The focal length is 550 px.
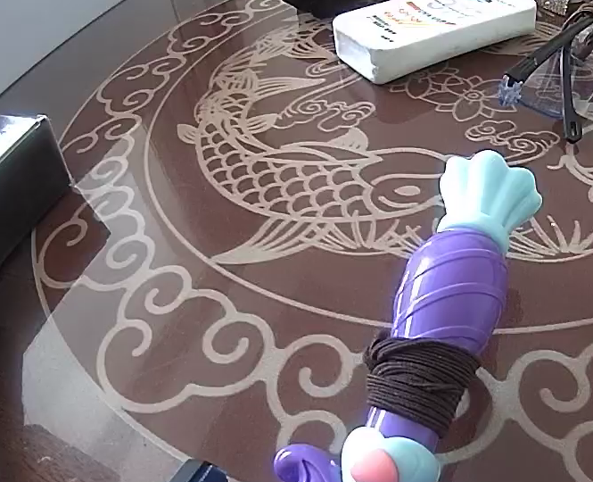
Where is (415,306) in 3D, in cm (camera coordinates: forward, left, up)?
(10.3, -2.3, -1.3)

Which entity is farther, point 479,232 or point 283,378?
point 283,378

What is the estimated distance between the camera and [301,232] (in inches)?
6.48

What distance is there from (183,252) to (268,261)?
0.030 metres

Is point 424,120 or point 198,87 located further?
point 198,87

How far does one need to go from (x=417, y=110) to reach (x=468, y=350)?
12.0 centimetres

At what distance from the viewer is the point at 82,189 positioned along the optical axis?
21.3 centimetres

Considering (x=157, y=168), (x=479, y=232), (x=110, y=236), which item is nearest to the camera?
(x=479, y=232)

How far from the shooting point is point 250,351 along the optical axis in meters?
0.140

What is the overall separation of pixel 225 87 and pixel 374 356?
17.0cm

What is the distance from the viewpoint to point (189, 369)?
0.141 m

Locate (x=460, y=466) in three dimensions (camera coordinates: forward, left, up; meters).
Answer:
(0.106, -0.033, -0.048)

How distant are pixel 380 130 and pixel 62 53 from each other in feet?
0.859

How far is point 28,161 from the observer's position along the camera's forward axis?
19.1 centimetres

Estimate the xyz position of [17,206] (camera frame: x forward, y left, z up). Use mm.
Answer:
(192, 109, 16)

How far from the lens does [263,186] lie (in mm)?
184

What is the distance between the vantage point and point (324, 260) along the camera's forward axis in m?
0.155

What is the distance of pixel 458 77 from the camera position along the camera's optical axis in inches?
8.18

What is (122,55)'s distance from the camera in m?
0.301

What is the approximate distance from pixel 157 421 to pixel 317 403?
43 millimetres

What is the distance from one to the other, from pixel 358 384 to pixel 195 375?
0.044 metres

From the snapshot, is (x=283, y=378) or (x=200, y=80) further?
(x=200, y=80)

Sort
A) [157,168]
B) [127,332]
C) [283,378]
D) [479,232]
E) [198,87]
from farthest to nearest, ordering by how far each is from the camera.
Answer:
[198,87], [157,168], [127,332], [283,378], [479,232]
